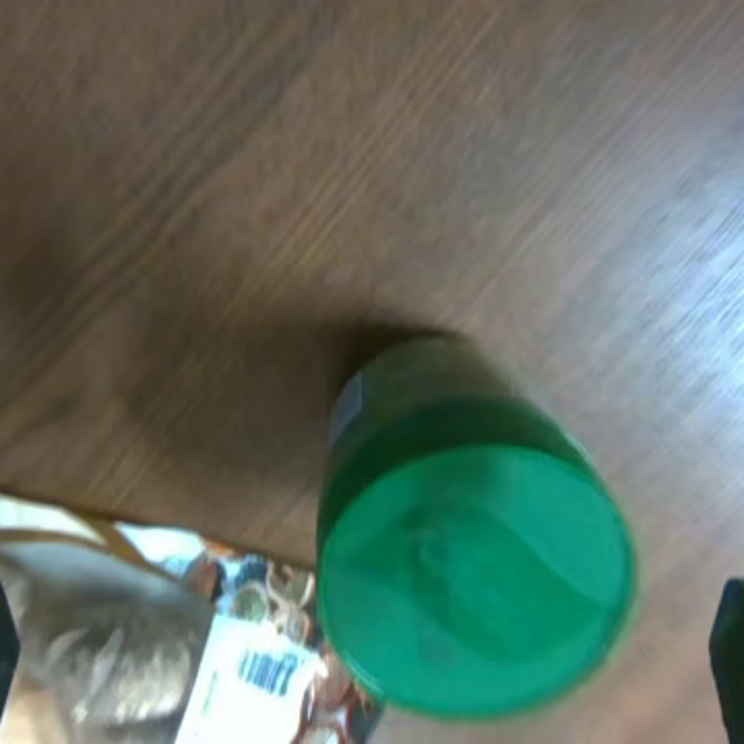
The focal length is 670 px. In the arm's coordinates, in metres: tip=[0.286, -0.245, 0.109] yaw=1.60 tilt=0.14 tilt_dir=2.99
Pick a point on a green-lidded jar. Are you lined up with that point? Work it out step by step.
Green-lidded jar: pixel (478, 546)
Where the gripper would land: (365, 500)
Gap right in the image ≈ 0.022 m
Gap up in the image ≈ -0.010 m
Image right, in the arm's axes = (cos(yaw), sin(yaw)) = (cos(1.60), sin(1.60)) = (-0.029, 1.000)
Image up, in the arm's axes = (-sin(yaw), cos(yaw)) = (-1.000, -0.029)
Move = gap right * image right + gap up * image up = 0.022 * (-0.029, 1.000) + (-0.010) * (-1.000, -0.029) = (0.009, 0.022) m
New position = tip + move = (0.286, -0.245) + (0.009, 0.022) = (0.295, -0.223) m
Length of the move = sqrt(0.009^2 + 0.022^2) = 0.024 m
Lined up (within 0.02 m)? 0.024 >= 0.02, so no
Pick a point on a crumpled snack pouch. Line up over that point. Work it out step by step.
Crumpled snack pouch: pixel (27, 579)
Where the gripper would land: (365, 500)
Gap right in the image ≈ -0.103 m
Gap up in the image ≈ -0.061 m
Image right, in the arm's axes = (cos(yaw), sin(yaw)) = (cos(1.60), sin(1.60)) = (-0.029, 1.000)
Image up, in the arm's axes = (-sin(yaw), cos(yaw)) = (-1.000, -0.029)
Move = gap right * image right + gap up * image up = -0.103 * (-0.029, 1.000) + (-0.061) * (-1.000, -0.029) = (0.064, -0.101) m
New position = tip + move = (0.286, -0.245) + (0.064, -0.101) = (0.350, -0.346) m
Length of the move = sqrt(0.064^2 + (-0.101)^2) = 0.120 m
Lined up before moving (within 0.02 m)? 0.120 >= 0.02, so no
